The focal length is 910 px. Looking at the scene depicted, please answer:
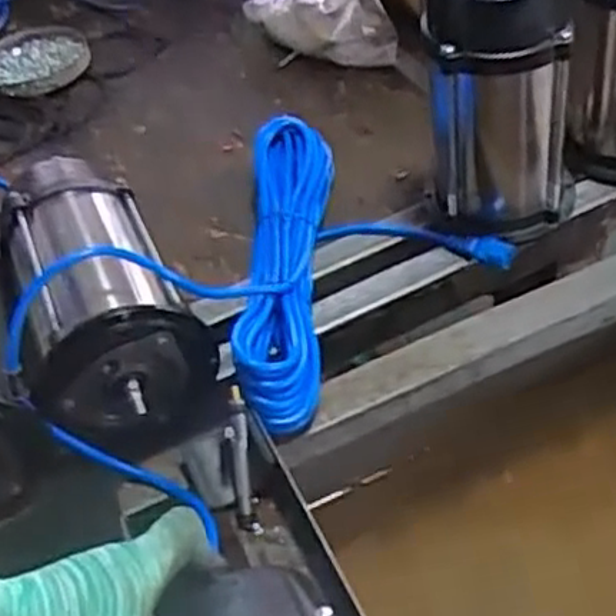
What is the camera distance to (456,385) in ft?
2.534

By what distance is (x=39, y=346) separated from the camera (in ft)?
2.327

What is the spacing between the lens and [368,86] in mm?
1012

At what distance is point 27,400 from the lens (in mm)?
651

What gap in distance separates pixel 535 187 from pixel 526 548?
328 mm

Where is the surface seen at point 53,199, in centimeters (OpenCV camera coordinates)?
(-21.6, -9.2, 76.4)

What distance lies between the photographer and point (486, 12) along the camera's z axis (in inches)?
26.79

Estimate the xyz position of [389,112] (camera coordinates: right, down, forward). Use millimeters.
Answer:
(91, -218, 993)

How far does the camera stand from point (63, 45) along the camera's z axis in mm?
1123

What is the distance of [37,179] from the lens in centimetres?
79.2

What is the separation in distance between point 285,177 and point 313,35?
0.270 metres

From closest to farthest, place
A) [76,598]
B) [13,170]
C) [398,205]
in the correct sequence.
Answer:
[76,598] → [398,205] → [13,170]

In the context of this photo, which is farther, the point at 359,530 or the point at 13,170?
the point at 13,170

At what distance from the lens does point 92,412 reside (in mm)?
706

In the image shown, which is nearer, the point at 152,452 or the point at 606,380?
the point at 152,452

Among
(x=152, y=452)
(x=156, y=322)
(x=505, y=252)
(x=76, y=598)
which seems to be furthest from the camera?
(x=505, y=252)

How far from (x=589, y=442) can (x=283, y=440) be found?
315 mm

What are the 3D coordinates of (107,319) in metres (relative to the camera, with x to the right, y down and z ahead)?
(-0.144, 0.008, 0.653)

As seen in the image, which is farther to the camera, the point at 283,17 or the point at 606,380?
the point at 283,17

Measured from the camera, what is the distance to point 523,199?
827mm

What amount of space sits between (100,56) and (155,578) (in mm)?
790

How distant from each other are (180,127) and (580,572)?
2.039 feet

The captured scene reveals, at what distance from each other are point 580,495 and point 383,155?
15.63 inches
